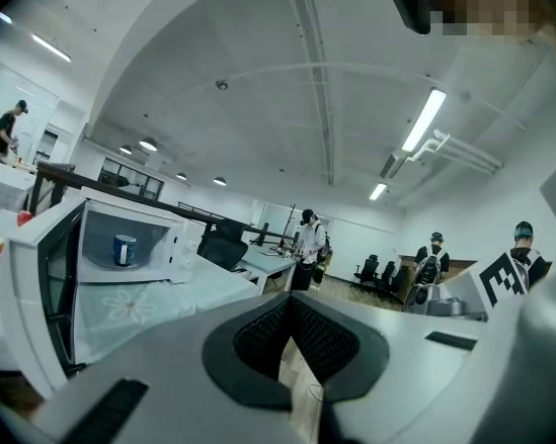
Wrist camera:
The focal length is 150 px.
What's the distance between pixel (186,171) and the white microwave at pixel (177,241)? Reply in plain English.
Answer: Measured point to point, pixel (186,171) and the white microwave at pixel (177,241) are 6.59 metres apart.
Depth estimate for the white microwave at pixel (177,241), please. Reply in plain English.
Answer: The z-distance from the camera to the white microwave at pixel (177,241) is 0.53 metres.
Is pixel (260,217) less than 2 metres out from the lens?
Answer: no
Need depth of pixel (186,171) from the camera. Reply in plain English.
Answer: The camera is separated from pixel (186,171) by 5.72 metres.
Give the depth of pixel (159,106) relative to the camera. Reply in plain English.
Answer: The z-distance from the camera to pixel (159,106) is 2.70 metres.
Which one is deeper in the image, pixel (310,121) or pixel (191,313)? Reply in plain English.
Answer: Depth comparison of pixel (191,313) and pixel (310,121): the farther is pixel (310,121).
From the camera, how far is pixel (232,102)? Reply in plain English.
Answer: The photo places pixel (232,102) at a depth of 2.67 metres.
